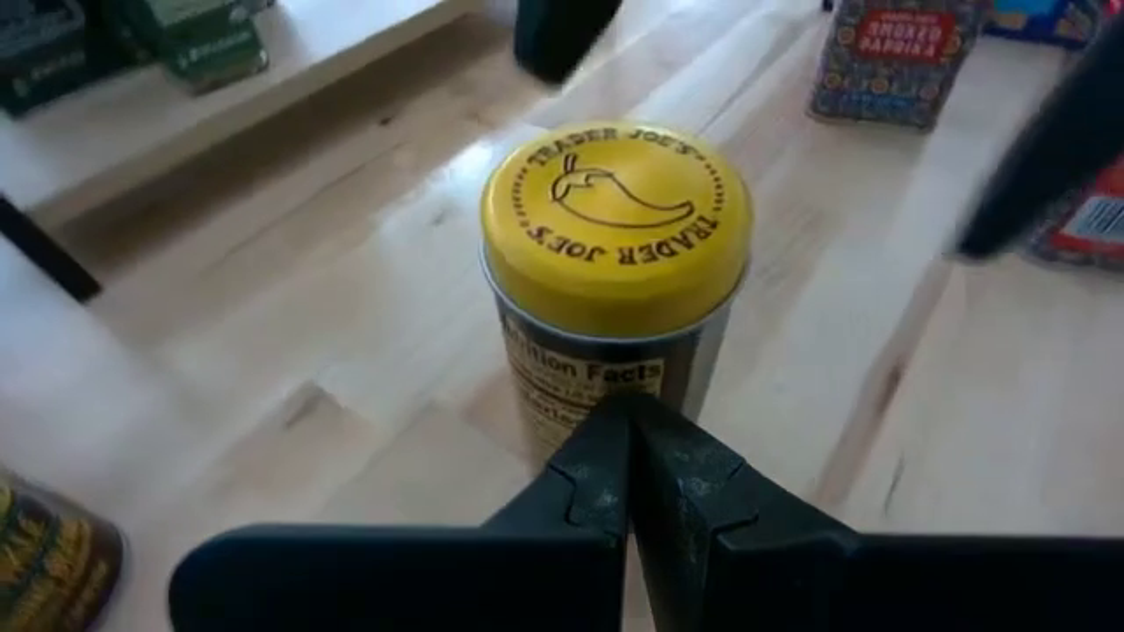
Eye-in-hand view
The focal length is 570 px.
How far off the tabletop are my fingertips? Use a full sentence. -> To bring its tips level with the tabletop, the hand must descend 7.5 centimeters.
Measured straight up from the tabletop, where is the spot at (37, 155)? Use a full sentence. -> Measured up from the tabletop, the spot at (37, 155) is at 4.5 centimeters.
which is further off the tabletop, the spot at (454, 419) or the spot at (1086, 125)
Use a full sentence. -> The one that's higher is the spot at (1086, 125).
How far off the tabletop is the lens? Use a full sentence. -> The camera is 17.2 centimeters above the tabletop.
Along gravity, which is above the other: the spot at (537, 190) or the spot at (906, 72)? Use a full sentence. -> Of the spot at (537, 190) and the spot at (906, 72), the spot at (537, 190) is higher.
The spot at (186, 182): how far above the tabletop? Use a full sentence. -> The spot at (186, 182) is 0.0 centimeters above the tabletop.
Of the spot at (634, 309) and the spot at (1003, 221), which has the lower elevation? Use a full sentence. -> The one that's lower is the spot at (634, 309).
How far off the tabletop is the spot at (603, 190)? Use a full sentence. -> The spot at (603, 190) is 10.9 centimeters above the tabletop.
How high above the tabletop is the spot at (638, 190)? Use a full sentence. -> Measured up from the tabletop, the spot at (638, 190) is at 10.9 centimeters.
